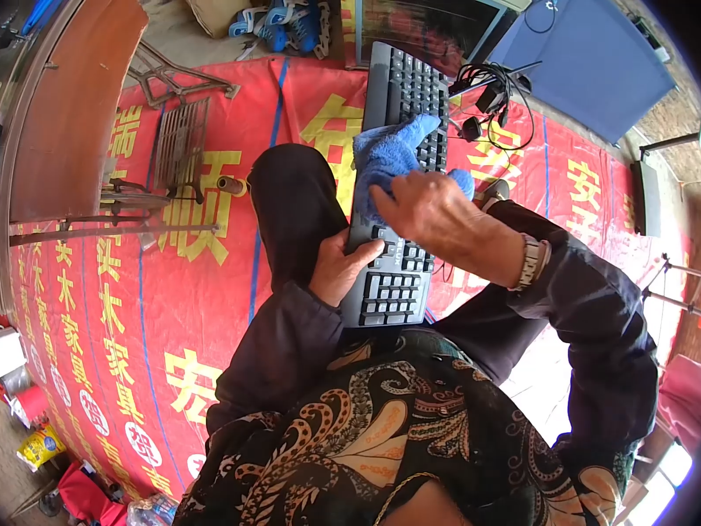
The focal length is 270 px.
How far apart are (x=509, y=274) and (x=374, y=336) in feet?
0.73

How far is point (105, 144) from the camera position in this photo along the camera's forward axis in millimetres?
282

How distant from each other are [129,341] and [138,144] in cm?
91.2

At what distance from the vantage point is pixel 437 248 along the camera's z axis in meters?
0.24

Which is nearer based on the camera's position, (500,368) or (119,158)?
(500,368)

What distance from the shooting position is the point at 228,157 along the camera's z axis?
0.80m

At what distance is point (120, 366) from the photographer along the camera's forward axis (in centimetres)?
94.5

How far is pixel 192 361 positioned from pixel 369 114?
1068 mm

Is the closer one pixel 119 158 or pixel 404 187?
pixel 404 187

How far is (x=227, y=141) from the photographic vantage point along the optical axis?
80.0 centimetres

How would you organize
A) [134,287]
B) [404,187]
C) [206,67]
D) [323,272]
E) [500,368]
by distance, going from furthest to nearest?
[134,287] → [206,67] → [500,368] → [323,272] → [404,187]

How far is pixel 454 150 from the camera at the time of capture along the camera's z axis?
80.4 centimetres

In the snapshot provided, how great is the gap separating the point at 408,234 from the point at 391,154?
13.2 centimetres

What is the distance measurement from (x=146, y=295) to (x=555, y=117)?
1914 mm

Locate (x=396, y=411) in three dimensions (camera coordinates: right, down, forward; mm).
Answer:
(46, 140, 224)

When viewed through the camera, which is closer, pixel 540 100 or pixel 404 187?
pixel 404 187

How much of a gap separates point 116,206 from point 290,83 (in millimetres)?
687

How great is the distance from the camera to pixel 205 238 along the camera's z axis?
0.84 m

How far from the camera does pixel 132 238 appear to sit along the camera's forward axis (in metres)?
0.85

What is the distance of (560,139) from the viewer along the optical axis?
0.80 meters

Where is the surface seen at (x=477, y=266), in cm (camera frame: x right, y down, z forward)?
(11.8, 0.3, 22.8)

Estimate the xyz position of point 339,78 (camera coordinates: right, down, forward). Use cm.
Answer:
(-2.5, -62.6, 75.5)

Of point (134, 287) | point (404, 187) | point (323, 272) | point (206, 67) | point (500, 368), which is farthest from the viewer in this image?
point (134, 287)
